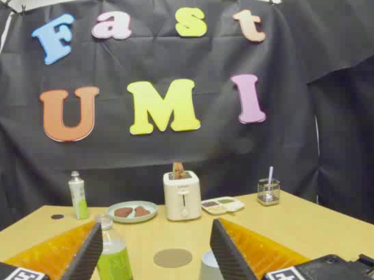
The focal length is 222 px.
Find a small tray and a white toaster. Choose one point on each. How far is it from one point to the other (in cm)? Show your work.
Small tray: at (222, 204), depth ≈ 80.6 cm
White toaster: at (182, 195), depth ≈ 72.8 cm
Difference across the image ≈ 18.8 cm
Depth difference = 80.6 - 72.8 = 7.8 cm
Distance = √(difference across the image² + depth difference²) = √(18.8² + 7.8²) = 20.4 cm
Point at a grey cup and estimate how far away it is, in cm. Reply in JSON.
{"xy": [214, 274], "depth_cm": 29.1}
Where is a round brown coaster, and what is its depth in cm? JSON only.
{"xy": [172, 258], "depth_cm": 46.2}
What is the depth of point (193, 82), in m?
1.101
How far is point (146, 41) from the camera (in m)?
1.113
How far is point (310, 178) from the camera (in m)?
1.046
